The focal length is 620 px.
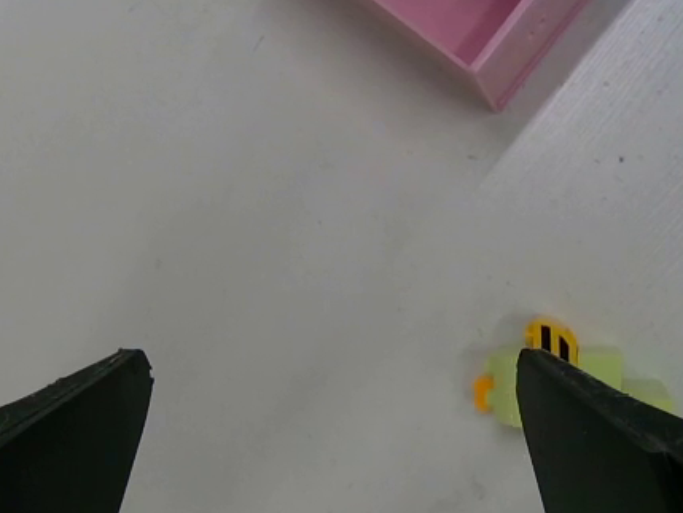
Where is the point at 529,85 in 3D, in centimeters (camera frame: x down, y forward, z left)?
(-8.7, 32.1, -9.6)

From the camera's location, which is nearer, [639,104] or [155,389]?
[639,104]

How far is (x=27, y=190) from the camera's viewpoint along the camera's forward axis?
0.446m

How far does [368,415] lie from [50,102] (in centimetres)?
30.6

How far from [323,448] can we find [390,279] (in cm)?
10.7

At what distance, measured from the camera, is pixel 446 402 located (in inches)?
13.13

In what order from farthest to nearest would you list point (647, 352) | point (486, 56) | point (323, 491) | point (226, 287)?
point (226, 287)
point (323, 491)
point (647, 352)
point (486, 56)

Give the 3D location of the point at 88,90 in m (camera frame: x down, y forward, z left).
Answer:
(-0.111, 0.427, 0.170)

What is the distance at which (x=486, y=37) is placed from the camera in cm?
32.7

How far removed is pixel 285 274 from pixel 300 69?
0.120 meters

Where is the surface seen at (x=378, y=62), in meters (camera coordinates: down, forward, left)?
(-0.107, 0.352, -0.020)

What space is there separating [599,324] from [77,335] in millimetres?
335

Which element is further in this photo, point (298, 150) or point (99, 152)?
point (99, 152)

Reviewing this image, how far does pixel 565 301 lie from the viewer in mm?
313

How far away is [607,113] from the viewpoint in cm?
30.8

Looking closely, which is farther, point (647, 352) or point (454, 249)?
point (454, 249)

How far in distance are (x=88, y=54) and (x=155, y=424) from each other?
0.822 ft

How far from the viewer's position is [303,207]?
367 mm

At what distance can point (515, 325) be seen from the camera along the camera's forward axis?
0.321 meters

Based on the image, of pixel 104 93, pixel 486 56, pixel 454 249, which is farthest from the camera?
pixel 104 93

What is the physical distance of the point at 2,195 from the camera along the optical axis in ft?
1.494

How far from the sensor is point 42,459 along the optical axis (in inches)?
3.94

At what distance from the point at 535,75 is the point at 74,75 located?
303mm
